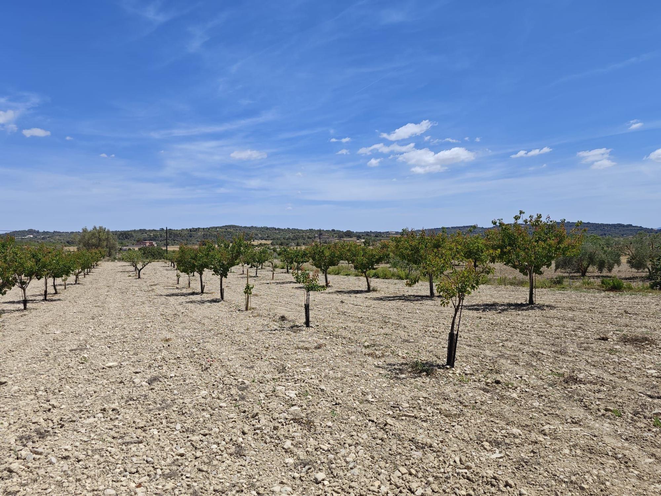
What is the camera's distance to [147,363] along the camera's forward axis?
1241 cm

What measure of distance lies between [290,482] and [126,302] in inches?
1021

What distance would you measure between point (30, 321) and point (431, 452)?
23906 mm

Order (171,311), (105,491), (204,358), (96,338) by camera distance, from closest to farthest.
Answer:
(105,491) → (204,358) → (96,338) → (171,311)

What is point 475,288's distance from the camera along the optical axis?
11234 mm

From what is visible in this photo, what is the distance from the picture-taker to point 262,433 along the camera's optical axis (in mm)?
7730

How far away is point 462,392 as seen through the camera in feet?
31.2

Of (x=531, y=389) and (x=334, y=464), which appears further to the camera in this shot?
(x=531, y=389)

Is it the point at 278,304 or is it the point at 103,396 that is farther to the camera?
the point at 278,304

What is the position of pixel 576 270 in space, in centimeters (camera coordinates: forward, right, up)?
(4728, 3252, -304)

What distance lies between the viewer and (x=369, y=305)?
24.3m

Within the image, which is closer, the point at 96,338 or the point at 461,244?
the point at 461,244

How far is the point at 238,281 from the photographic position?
43.9 m

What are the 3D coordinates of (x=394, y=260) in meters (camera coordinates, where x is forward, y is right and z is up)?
(56.28, 10.06, -1.95)

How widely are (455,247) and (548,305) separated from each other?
46.2 ft

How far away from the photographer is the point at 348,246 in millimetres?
38438

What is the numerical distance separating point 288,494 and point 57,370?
1021cm

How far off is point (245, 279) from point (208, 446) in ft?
128

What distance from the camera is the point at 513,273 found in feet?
169

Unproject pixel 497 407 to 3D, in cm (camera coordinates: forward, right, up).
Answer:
(861, 403, -384)

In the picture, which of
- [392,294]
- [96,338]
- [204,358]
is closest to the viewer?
[204,358]

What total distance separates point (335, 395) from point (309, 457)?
2.65m

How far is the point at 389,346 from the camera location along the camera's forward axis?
45.8ft
